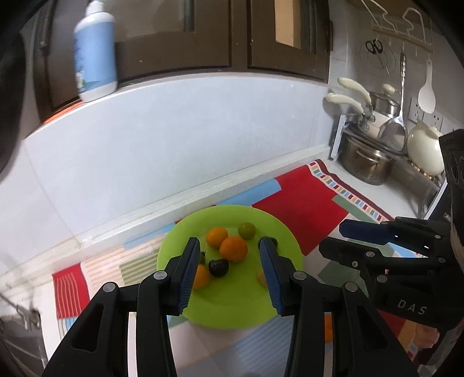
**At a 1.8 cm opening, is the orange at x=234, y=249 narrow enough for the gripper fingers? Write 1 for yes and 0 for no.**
0

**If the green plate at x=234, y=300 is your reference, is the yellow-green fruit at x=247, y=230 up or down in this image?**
up

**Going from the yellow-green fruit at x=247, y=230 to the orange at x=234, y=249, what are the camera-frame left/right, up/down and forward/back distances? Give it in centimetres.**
left by 2.1; down by 1.8; back by 4.1

